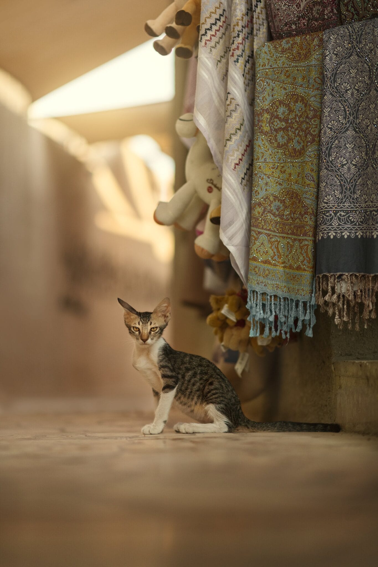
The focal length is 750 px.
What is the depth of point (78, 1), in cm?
232.1
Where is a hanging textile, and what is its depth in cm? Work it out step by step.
Position in the image: (284, 184)
Opposite edges: (280, 332), (291, 39)
Span in the image = sqrt((291 - 280)^2 + (332 - 39)^2) = 293 px
True span: about 64.4 cm
Depth = focal length * true span / span in the image = 750 * 64.4 / 293 = 164.8 cm
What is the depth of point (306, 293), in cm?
162.8
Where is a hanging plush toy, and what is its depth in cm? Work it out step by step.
Position in the image: (195, 194)
Opposite edges: (190, 113), (201, 257)
Span in the image = sqrt((201 - 190)^2 + (257 - 113)^2) = 144 px
True span: about 37.5 cm
Depth = focal length * true span / span in the image = 750 * 37.5 / 144 = 195.3 cm
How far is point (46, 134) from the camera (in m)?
2.38
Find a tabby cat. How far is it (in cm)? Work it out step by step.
Position in the image: (191, 382)
Opposite edges: (119, 302), (339, 430)
Span in the image = sqrt((339 - 119)^2 + (430 - 302)^2) = 255 px
True span: about 58.0 cm
Depth = focal length * true span / span in the image = 750 * 58.0 / 255 = 170.6 cm
